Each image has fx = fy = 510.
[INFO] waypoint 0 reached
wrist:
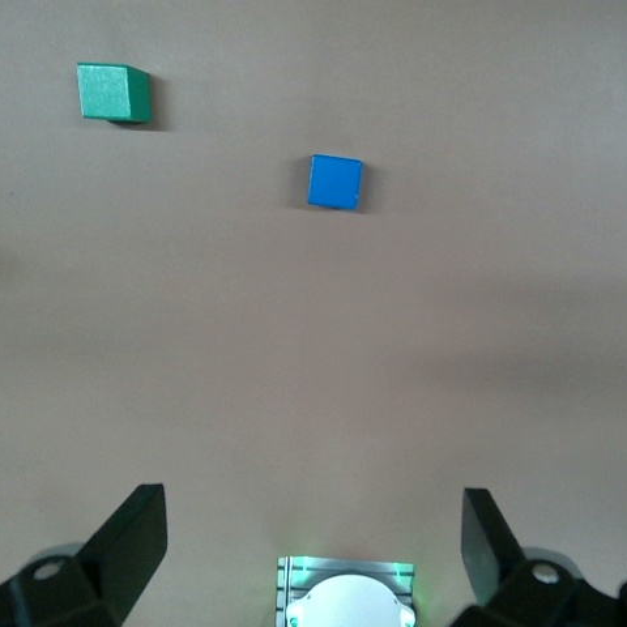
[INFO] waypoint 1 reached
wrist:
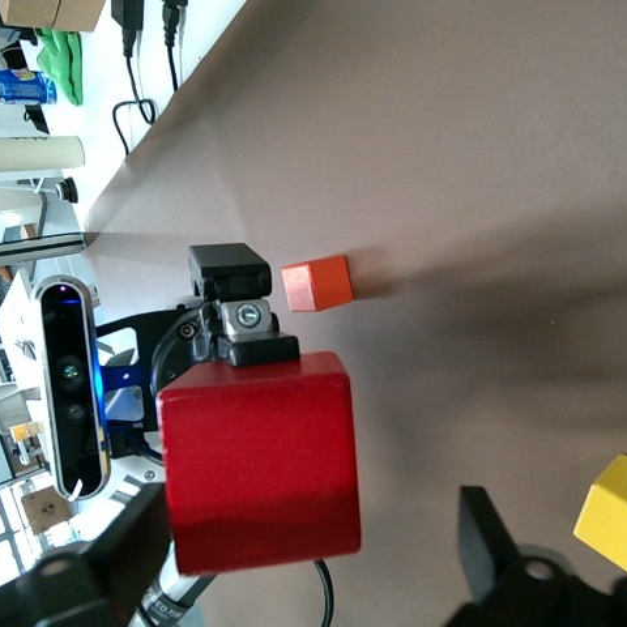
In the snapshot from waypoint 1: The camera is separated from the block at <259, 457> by fourteen centimetres.
